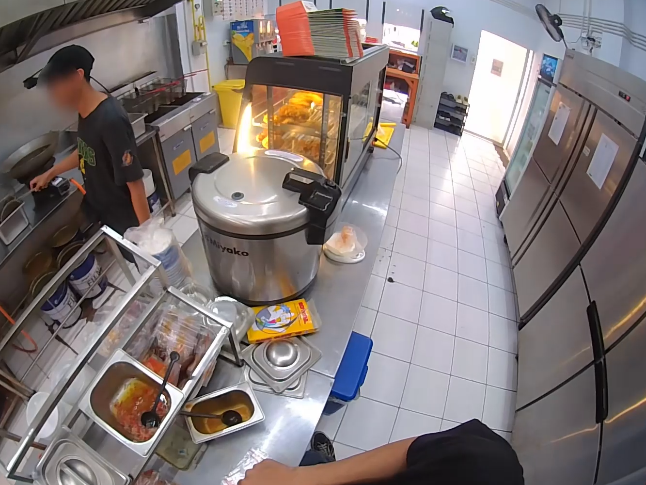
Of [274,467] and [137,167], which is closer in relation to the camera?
[274,467]

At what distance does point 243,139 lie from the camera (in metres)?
1.061

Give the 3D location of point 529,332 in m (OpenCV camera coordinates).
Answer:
(1.477, 0.593, 1.640)

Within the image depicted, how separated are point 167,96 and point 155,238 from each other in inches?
79.70

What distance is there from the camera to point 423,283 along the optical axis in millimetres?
2185

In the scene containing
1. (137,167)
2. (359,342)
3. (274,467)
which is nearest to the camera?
(274,467)

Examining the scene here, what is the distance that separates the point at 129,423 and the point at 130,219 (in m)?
0.859

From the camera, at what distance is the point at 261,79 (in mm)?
889

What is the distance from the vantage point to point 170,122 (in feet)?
6.619

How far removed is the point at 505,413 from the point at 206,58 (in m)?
4.356

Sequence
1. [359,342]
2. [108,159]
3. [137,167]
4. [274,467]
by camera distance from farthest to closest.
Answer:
[359,342], [137,167], [108,159], [274,467]

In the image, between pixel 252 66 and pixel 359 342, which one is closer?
pixel 252 66

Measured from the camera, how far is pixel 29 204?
1202 mm

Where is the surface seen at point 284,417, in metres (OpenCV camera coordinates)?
(-0.084, 0.460, 0.679)

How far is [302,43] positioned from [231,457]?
1233 millimetres

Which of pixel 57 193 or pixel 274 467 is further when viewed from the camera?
pixel 57 193

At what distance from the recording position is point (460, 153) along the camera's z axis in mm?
4113

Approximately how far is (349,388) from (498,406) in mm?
1285

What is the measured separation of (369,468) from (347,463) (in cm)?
4.1

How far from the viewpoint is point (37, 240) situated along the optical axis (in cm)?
156.3

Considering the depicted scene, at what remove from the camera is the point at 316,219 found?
726 millimetres

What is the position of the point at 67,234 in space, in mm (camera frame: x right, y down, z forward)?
(-1937, -79, 1654)

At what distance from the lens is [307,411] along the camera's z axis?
70.2 cm
